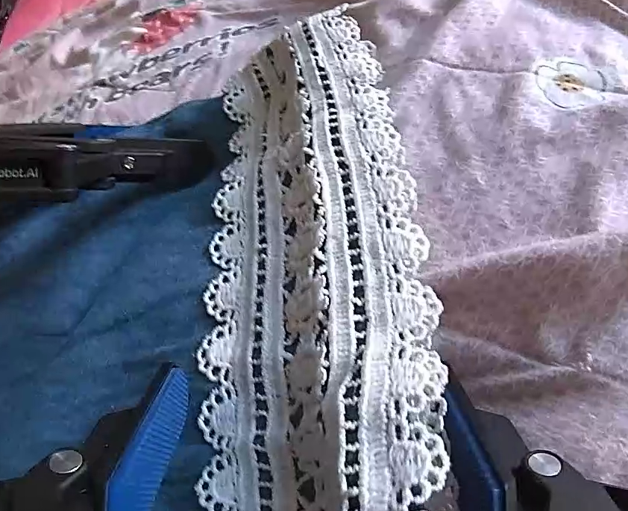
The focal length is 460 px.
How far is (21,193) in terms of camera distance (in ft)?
0.426

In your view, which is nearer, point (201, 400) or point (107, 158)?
point (201, 400)

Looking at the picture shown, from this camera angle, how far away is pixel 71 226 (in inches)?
7.58

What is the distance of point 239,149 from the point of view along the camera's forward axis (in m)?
0.171

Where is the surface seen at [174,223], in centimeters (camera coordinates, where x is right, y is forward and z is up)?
(-5.0, 16.1, 1.2)

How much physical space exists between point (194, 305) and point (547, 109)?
13.7 cm

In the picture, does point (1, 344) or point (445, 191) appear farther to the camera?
point (1, 344)

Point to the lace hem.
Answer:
[324, 308]

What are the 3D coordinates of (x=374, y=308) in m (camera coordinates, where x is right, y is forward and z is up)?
(0.015, 0.109, -0.013)

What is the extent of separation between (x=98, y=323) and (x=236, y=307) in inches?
2.24

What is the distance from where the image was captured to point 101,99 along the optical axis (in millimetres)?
311

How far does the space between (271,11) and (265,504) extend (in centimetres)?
31.7

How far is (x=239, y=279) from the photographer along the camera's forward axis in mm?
136

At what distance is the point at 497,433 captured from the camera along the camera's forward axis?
0.271 feet

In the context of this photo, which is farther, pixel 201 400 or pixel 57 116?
pixel 57 116

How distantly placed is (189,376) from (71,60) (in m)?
0.457

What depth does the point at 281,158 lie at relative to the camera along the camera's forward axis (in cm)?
15.1

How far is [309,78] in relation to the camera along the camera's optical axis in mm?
157
